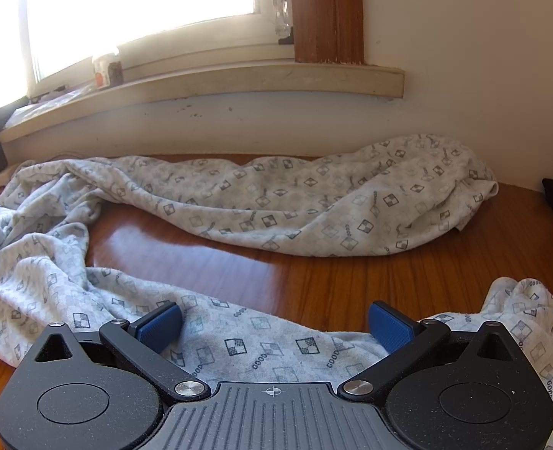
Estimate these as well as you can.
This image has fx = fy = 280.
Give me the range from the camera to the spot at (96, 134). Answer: 39.7 centimetres
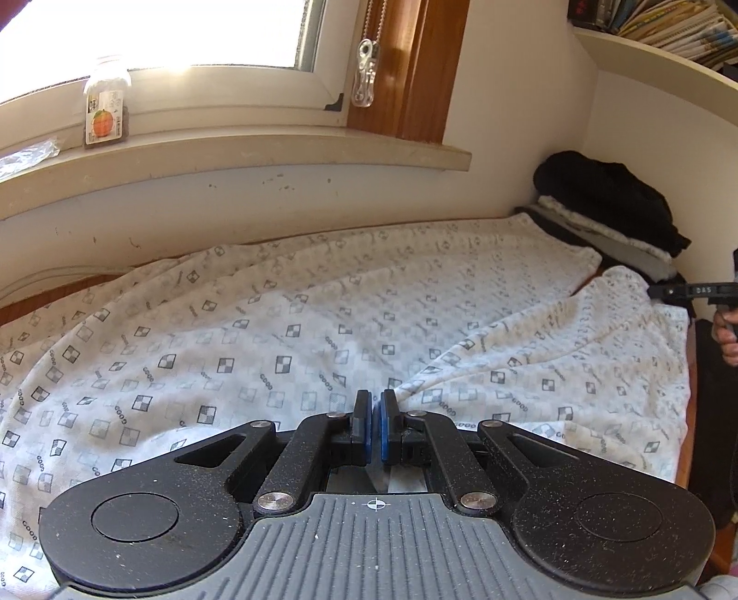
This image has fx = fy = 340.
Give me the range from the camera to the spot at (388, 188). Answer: 40.3 centimetres
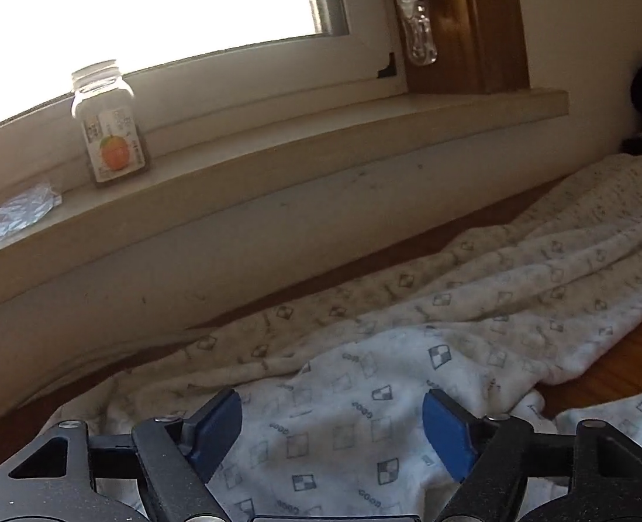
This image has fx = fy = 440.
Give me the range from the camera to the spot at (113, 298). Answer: 26.7 centimetres
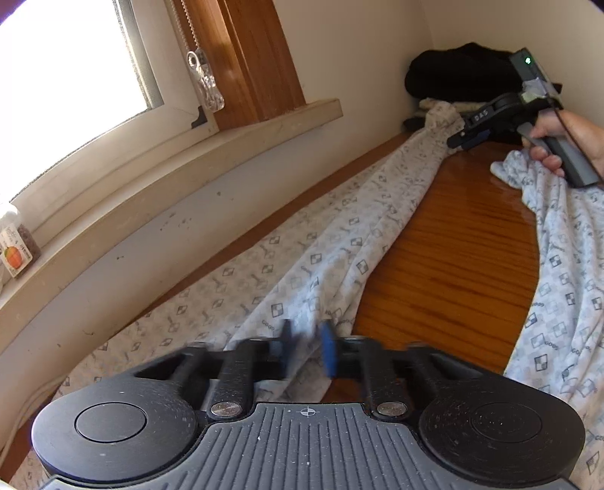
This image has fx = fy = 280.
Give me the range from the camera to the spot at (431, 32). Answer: 53.7 centimetres
